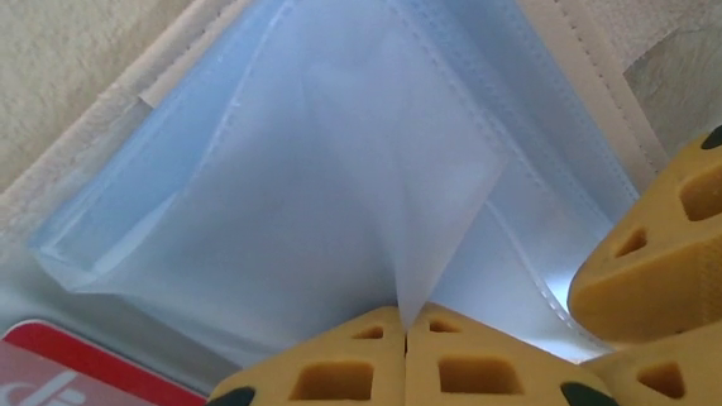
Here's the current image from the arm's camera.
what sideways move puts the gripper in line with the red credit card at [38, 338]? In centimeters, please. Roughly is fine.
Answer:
5 to the left
